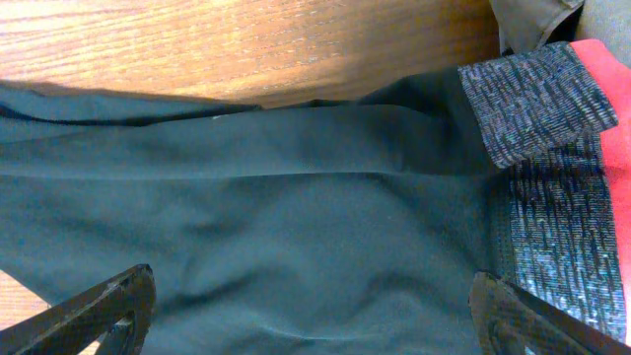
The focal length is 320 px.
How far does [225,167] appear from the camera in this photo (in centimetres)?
21.4

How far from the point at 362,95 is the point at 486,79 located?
0.085m

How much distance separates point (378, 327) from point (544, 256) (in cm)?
11.1

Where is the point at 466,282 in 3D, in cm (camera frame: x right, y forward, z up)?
(9.3, 19.2, -6.4)

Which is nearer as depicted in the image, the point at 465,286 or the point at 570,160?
the point at 570,160

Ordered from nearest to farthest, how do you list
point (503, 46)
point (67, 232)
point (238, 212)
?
point (503, 46) → point (238, 212) → point (67, 232)

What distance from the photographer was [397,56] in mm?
203

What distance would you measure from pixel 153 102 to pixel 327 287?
0.606 ft

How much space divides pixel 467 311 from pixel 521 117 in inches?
4.96

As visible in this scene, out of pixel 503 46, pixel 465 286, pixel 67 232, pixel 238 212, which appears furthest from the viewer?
pixel 67 232

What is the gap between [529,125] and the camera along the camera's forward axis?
122mm

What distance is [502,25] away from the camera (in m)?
0.154

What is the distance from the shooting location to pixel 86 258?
25.2 cm

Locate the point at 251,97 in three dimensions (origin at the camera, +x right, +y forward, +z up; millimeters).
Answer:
(-42, 223, 55)

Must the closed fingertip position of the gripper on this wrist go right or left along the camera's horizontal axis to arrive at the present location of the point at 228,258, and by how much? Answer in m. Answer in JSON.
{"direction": "left", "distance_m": 0.059}

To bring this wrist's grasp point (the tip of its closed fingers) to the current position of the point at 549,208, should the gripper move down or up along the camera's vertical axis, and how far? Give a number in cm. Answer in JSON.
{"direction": "up", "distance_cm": 2.1}

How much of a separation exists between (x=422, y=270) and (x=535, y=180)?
3.34 inches

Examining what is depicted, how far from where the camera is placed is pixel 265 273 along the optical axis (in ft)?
0.717

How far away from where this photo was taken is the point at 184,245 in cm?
23.3

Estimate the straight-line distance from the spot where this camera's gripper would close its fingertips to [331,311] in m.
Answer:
0.128

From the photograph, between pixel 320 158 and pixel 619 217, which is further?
pixel 320 158

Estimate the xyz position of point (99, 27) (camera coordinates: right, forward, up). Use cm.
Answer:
(-16.6, 24.6, 11.6)

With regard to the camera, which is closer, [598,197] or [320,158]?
[598,197]

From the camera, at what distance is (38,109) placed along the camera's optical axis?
259mm

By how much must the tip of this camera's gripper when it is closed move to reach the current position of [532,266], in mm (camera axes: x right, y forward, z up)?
(97, 45, -5)

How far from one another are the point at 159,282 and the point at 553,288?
24.2 cm

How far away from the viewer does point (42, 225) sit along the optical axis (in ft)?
0.855
